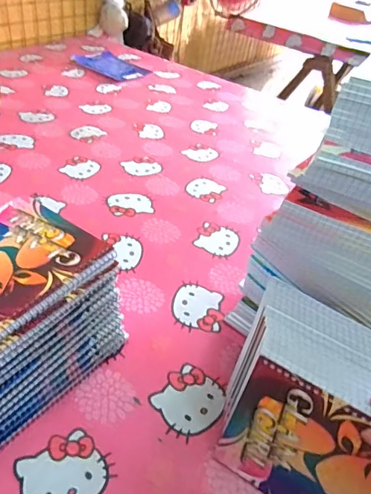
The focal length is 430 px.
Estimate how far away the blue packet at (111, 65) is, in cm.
134.6
